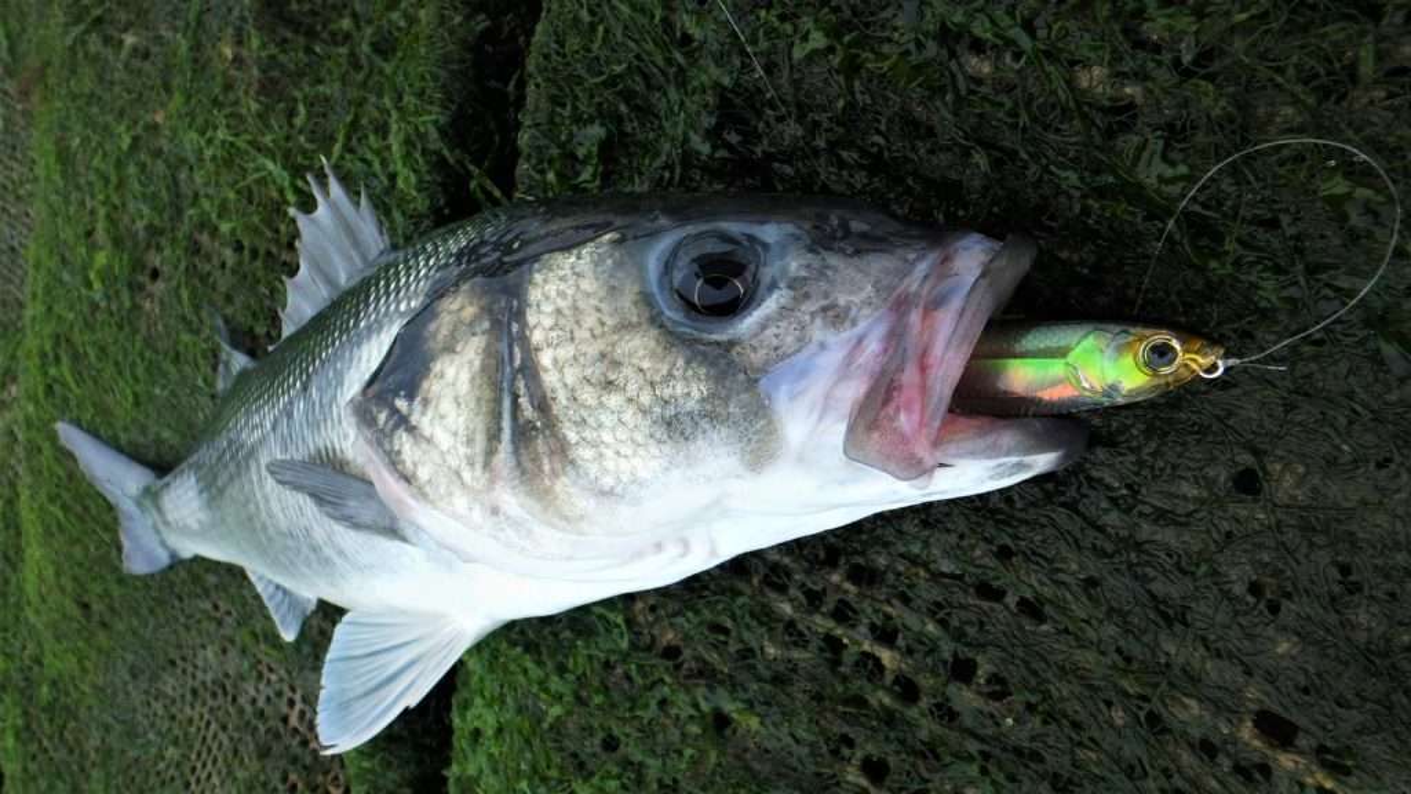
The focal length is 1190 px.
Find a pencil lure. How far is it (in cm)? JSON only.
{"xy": [1078, 367], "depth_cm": 24.9}
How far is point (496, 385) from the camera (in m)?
0.271
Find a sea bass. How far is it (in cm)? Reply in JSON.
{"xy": [573, 418], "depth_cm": 26.0}
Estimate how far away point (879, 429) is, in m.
0.229
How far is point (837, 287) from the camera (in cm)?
23.9
